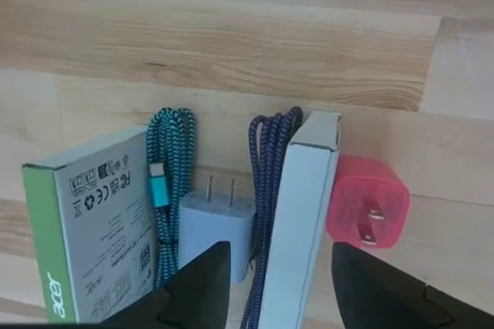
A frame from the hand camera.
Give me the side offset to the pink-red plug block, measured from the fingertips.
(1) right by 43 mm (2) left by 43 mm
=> 1
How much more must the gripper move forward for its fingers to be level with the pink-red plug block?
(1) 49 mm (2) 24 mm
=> 1
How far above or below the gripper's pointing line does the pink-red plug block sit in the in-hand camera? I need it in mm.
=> Up by 2 mm
